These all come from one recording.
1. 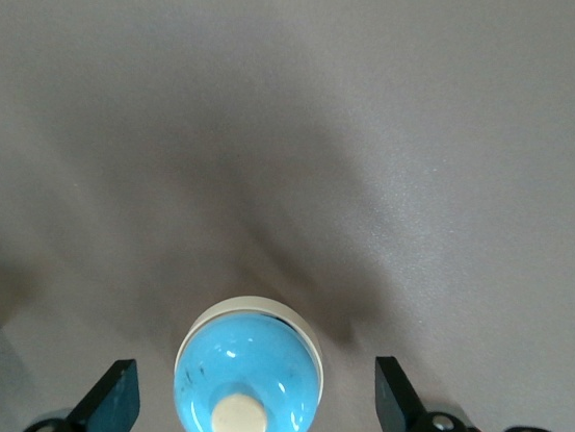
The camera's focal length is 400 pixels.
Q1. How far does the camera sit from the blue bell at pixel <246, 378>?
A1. The depth of the blue bell at pixel <246, 378> is 0.142m.

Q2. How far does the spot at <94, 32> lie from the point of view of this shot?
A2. In camera coordinates, the spot at <94, 32> has a depth of 0.163m.

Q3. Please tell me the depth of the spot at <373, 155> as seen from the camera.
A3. The distance from the camera to the spot at <373, 155> is 0.167m.

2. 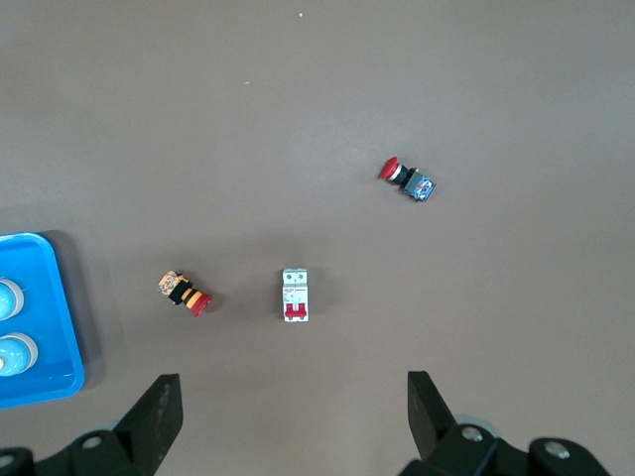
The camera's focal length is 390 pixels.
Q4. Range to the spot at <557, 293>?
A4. Seen from the camera, the spot at <557, 293> lies at a depth of 0.638m.

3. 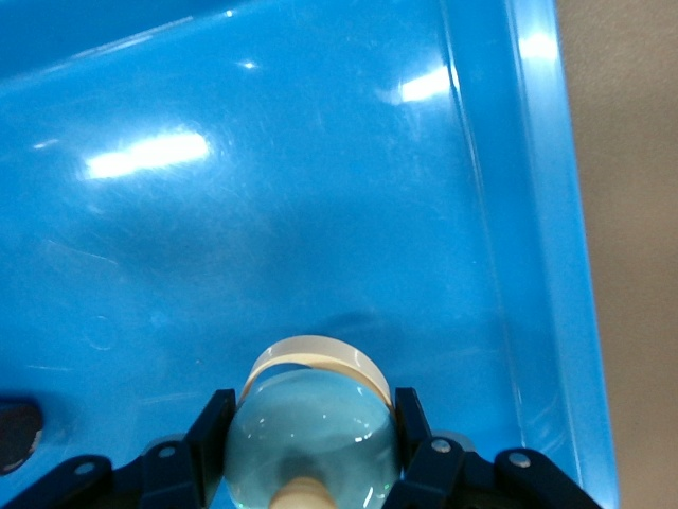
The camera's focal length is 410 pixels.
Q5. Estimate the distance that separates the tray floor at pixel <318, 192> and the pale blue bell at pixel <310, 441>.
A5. The segment joining the tray floor at pixel <318, 192> and the pale blue bell at pixel <310, 441> has a length of 0.090m.

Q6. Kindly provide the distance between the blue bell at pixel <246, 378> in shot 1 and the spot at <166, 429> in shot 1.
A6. The spot at <166, 429> in shot 1 lies at a distance from the blue bell at pixel <246, 378> in shot 1 of about 0.073m.

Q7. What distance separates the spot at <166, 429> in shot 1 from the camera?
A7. From where the picture was taken, the spot at <166, 429> in shot 1 is about 0.184m away.

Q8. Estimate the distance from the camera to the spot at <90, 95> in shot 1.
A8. The depth at the spot at <90, 95> in shot 1 is 0.167m.

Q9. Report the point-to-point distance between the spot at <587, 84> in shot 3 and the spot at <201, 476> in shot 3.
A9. The Euclidean distance from the spot at <587, 84> in shot 3 to the spot at <201, 476> in shot 3 measures 0.182m.

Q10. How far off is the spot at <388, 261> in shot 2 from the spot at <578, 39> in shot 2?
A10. Between the spot at <578, 39> in shot 2 and the spot at <388, 261> in shot 2, the distance is 0.449m.

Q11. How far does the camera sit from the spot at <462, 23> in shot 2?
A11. The depth at the spot at <462, 23> in shot 2 is 0.576m.

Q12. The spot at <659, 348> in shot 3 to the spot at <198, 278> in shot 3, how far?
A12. Between the spot at <659, 348> in shot 3 and the spot at <198, 278> in shot 3, the distance is 0.195m.

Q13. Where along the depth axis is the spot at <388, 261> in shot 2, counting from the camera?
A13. Relative to the camera, the spot at <388, 261> in shot 2 sits at a depth of 0.620m.

